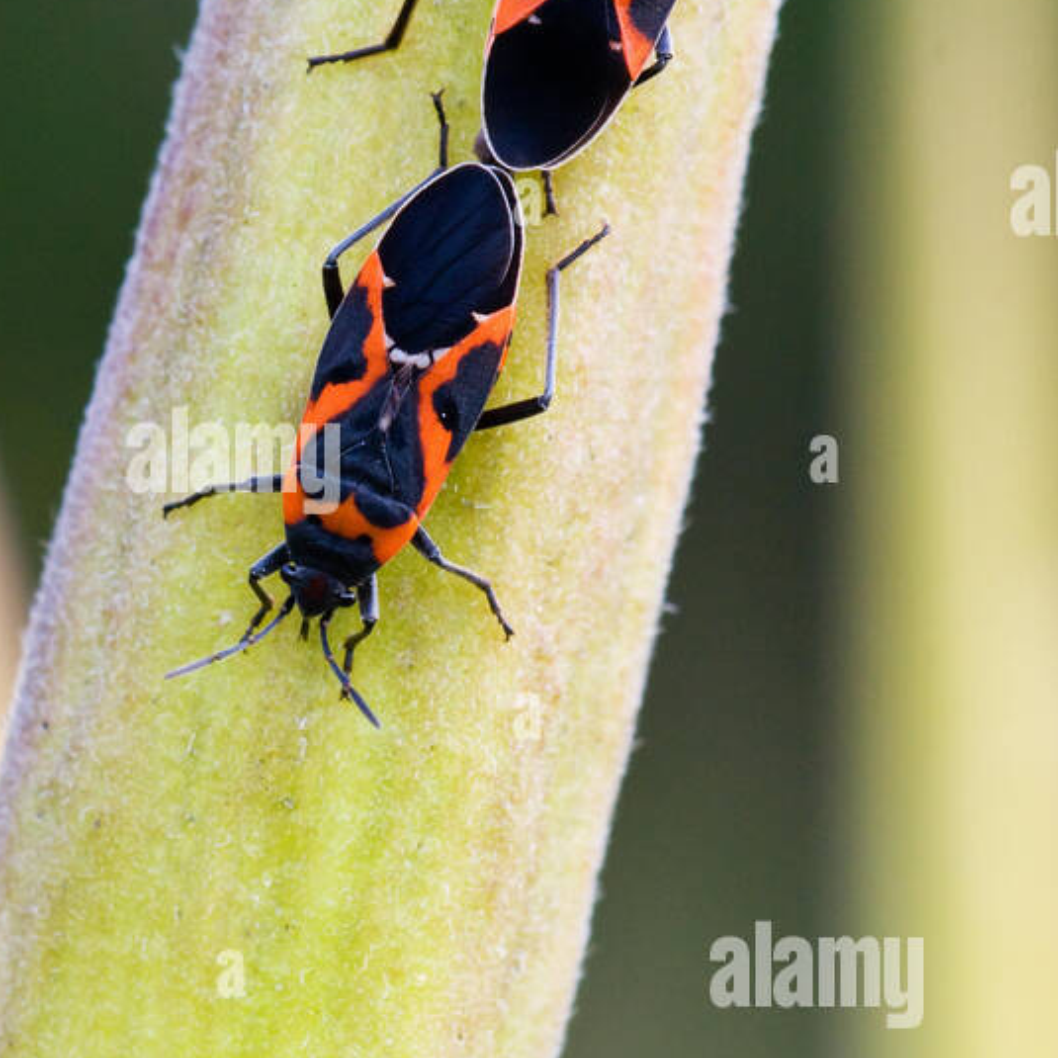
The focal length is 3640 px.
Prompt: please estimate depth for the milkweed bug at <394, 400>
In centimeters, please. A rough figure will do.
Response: 8

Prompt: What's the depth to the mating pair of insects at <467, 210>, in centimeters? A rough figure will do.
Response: 8

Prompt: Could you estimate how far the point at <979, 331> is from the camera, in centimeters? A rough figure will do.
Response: 10

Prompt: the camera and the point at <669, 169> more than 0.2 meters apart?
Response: No.

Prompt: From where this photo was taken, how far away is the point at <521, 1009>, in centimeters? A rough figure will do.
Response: 8

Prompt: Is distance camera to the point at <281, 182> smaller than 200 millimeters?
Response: Yes.

